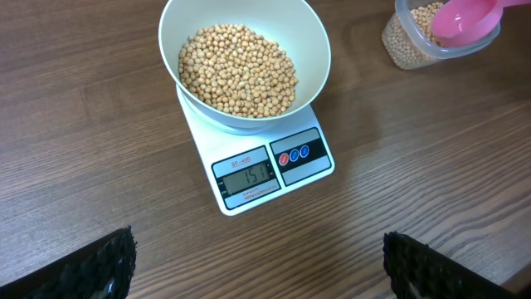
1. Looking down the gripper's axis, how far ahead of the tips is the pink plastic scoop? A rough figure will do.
0.32 m
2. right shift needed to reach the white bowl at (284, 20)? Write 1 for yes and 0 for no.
1
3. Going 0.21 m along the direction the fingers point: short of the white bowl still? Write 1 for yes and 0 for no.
1
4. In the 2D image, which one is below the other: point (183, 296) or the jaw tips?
point (183, 296)
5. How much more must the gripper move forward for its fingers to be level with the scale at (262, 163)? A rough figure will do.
0.21 m
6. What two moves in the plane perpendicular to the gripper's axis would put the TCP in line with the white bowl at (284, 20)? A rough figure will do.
right: 0.02 m / up: 0.07 m
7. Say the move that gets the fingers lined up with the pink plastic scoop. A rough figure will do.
right: 0.27 m / up: 0.07 m
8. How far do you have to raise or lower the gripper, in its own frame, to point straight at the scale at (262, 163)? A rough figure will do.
down: 0.08 m
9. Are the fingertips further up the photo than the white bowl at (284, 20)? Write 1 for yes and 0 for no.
0
